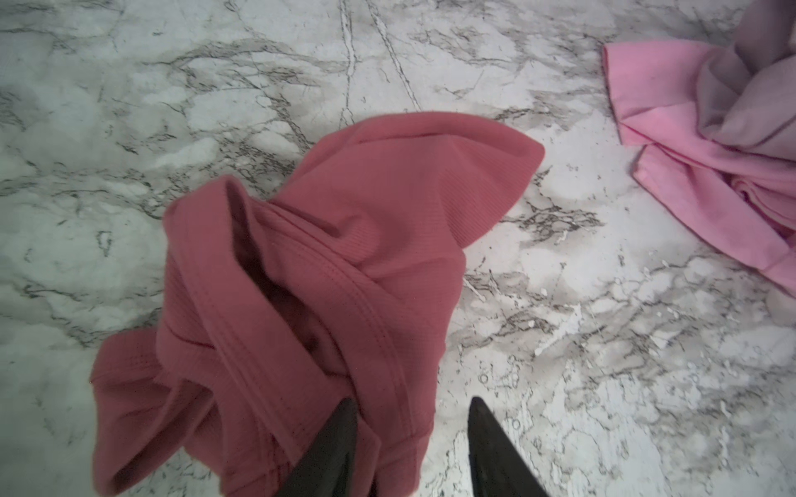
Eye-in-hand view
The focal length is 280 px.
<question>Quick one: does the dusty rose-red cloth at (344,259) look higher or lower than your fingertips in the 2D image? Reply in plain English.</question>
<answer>The dusty rose-red cloth at (344,259) is higher in the 2D image.</answer>
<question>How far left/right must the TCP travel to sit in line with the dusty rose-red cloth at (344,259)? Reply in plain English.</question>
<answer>About 0.027 m to the left, I think.</answer>
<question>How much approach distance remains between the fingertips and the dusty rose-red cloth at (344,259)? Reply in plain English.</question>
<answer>Something like 0.048 m.</answer>
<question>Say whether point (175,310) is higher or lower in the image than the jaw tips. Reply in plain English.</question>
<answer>Point (175,310) is higher in the image.</answer>
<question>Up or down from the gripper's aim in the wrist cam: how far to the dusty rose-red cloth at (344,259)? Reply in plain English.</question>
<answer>The dusty rose-red cloth at (344,259) is 0.031 m up.</answer>
